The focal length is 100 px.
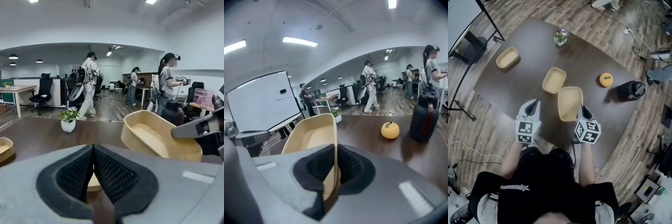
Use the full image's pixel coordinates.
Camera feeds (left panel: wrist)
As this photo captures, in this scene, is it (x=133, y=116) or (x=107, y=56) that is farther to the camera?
(x=107, y=56)

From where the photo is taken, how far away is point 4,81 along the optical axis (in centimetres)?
214.9

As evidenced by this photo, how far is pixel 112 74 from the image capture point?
527.3 centimetres

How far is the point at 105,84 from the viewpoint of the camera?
5.38 m

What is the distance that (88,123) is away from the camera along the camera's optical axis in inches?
27.11

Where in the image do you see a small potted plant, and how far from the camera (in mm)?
[69,121], 520 mm

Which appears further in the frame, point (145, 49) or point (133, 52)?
point (133, 52)

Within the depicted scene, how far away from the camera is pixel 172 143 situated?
9.08 inches

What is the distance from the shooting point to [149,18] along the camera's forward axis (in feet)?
8.18

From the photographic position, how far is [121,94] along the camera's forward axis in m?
5.69

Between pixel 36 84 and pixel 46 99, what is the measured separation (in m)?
0.77

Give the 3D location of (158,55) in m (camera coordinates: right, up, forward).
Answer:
(1.891, 2.111, 3.481)

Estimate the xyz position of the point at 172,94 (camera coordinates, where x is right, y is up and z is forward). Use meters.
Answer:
(1.067, 0.268, 1.679)

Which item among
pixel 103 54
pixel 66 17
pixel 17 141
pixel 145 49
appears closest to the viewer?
pixel 17 141

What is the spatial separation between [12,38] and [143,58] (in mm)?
5603

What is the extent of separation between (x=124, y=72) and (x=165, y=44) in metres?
2.56

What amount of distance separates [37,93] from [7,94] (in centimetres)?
126.6

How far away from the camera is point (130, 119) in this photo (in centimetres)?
26.3
